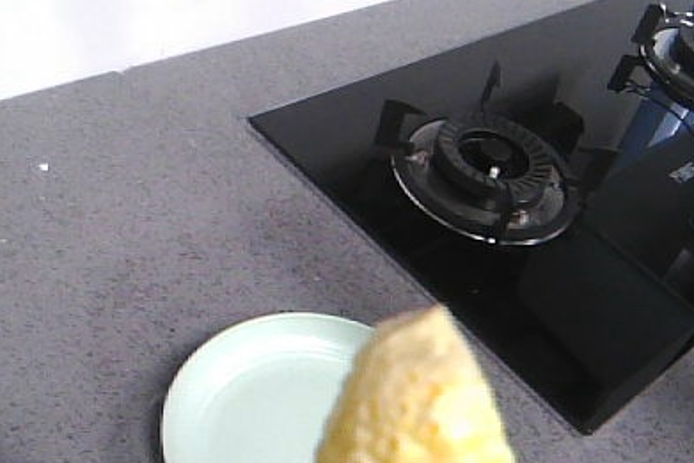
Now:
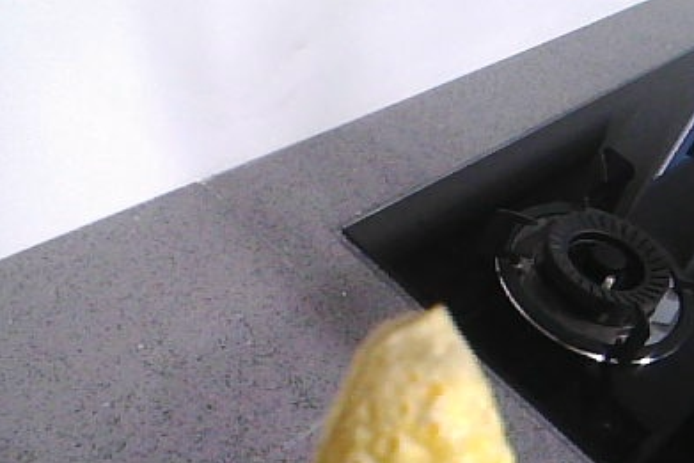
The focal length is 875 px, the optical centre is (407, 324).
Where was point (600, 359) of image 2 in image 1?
[487, 241]
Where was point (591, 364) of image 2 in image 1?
[479, 246]
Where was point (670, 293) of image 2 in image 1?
[553, 186]
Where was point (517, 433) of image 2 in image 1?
[391, 295]
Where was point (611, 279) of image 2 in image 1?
[496, 169]
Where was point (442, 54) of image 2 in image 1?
out of view
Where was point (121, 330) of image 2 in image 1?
[27, 186]
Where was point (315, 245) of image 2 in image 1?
[221, 131]
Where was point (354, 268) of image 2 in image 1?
[256, 152]
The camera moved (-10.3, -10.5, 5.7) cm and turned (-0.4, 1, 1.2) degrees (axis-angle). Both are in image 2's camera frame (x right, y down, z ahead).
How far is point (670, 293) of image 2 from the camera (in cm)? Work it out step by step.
Same point in image 1: (553, 186)
Lens distortion: small
With the camera's turn undone = (553, 186) rotated by (0.4, -1, -1.2) degrees = (535, 177)
Parallax in x = 535 - 670 = -135 px
Pixels from centre = 535 - 407 = 128 px
Depth = (focal length * move right - pixels from centre * move ahead) / parallax = (875 * (-10.3) - 128 * 5.7) / (-135) = (-9012.5 - 729.6) / (-135) = -9742.1 / (-135) = 72.2 cm
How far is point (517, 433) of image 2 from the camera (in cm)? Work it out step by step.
Same point in image 1: (391, 295)
Lens distortion: small
With the camera's turn undone = (391, 295) rotated by (0.4, -1, -1.2) degrees = (375, 289)
Parallax in y = 289 - 433 = -144 px
Pixels from centre = 289 - 324 = -35 px
Depth = (focal length * move down - pixels from centre * move ahead) / parallax = (875 * (-10.5) - (-35) * 5.7) / (-144) = (-9187.5 - (-199.5)) / (-144) = -8988 / (-144) = 62.4 cm
